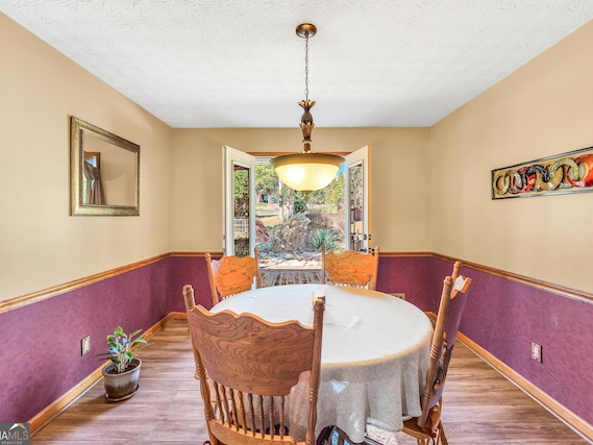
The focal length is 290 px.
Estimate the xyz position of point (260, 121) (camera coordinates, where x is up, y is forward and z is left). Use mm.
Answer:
(1209, 3519, 436)

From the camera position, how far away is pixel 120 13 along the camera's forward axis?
5.45 ft

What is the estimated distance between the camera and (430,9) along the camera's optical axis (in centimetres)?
163

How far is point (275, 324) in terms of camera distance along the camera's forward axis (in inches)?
35.2

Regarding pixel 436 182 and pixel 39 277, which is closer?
pixel 39 277

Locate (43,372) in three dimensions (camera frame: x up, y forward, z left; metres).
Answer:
(-0.97, 1.91, 1.64)

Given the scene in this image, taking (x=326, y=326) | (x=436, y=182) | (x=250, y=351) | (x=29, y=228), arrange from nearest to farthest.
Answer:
(x=250, y=351) → (x=326, y=326) → (x=29, y=228) → (x=436, y=182)

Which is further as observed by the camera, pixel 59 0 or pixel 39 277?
pixel 39 277

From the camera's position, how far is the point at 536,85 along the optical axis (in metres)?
2.14

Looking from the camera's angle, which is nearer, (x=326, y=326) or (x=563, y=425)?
(x=326, y=326)

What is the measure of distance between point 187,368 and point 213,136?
270 centimetres

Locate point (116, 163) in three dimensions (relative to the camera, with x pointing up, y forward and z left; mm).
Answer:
(538, 2665, 1634)

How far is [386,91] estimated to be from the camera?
105 inches

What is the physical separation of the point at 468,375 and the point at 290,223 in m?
5.49

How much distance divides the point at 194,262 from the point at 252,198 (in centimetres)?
112

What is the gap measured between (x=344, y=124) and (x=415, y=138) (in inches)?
37.5

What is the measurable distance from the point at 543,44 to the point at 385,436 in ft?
9.03

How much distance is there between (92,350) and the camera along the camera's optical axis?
2.36 m

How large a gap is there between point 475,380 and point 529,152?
6.02 ft

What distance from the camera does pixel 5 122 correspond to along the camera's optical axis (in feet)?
5.52

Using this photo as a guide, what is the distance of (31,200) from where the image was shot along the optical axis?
1.85 meters

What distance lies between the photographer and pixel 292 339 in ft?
2.93

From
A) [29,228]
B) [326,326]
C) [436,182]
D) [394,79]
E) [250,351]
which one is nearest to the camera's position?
[250,351]
